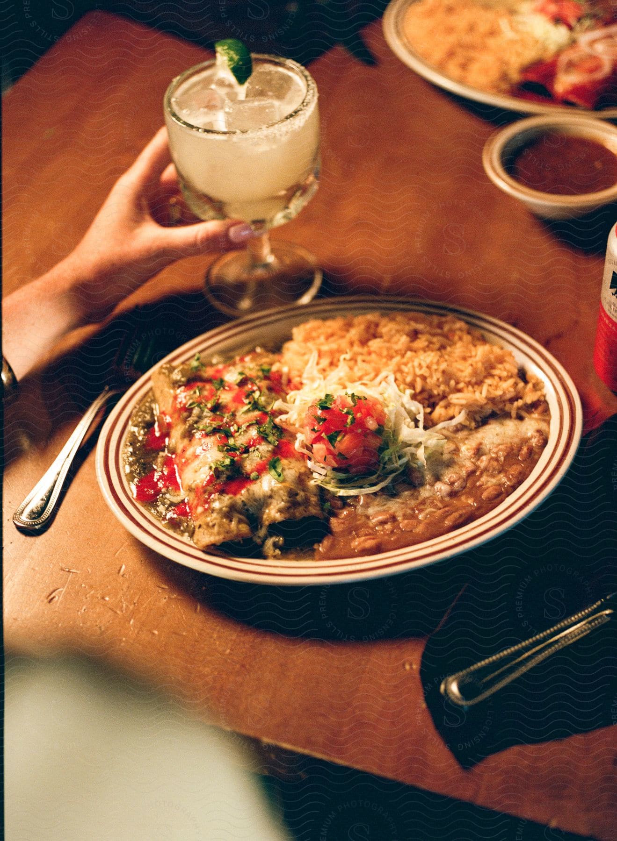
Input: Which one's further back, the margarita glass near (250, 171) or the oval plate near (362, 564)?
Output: the margarita glass
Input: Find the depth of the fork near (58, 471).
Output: 699 millimetres
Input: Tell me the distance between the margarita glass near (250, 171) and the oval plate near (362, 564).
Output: 280 millimetres
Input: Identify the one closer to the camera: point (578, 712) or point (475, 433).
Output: point (578, 712)
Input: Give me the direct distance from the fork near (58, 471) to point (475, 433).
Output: 271 millimetres
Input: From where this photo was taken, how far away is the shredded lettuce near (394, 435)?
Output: 663 millimetres
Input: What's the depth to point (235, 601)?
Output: 636 millimetres
